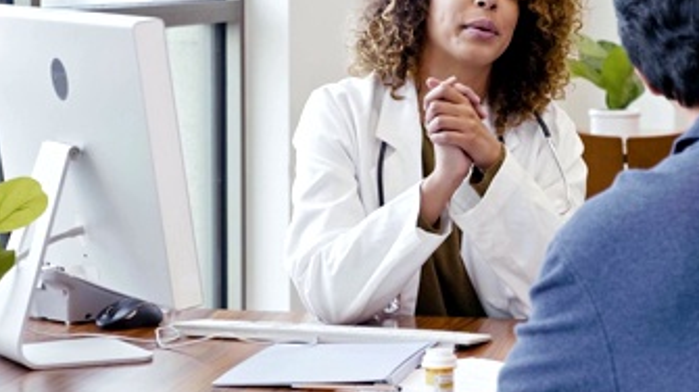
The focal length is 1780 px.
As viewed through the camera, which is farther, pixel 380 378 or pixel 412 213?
pixel 412 213

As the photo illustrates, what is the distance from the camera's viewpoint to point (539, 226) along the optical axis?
2865 millimetres

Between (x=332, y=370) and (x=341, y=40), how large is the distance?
2.48 m

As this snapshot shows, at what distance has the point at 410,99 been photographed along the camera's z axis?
3.08 metres

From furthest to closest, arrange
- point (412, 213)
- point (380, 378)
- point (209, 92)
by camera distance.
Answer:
point (209, 92)
point (412, 213)
point (380, 378)

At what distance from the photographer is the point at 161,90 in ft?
7.72

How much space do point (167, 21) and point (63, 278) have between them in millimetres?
1346

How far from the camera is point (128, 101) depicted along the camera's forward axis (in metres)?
2.36

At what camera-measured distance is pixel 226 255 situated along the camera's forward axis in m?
4.52

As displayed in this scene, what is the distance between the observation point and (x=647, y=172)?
155 cm

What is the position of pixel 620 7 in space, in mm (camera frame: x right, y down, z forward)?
(259, -180, 1691)

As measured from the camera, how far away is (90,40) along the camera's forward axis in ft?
7.77

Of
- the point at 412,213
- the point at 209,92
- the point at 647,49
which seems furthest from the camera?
the point at 209,92

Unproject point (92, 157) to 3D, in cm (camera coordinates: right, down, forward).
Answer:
(-35, -5, 249)

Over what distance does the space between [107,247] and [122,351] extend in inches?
6.0

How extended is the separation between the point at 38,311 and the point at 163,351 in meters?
0.32

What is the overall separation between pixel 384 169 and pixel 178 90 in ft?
4.50

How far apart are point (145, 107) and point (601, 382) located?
965 millimetres

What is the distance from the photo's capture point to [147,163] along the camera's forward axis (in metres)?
2.39

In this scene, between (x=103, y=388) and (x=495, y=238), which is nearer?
(x=103, y=388)

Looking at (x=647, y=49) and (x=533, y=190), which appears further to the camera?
(x=533, y=190)

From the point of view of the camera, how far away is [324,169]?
2.96 metres

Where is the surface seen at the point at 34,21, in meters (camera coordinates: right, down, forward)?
(-0.44, -0.24, 2.49)
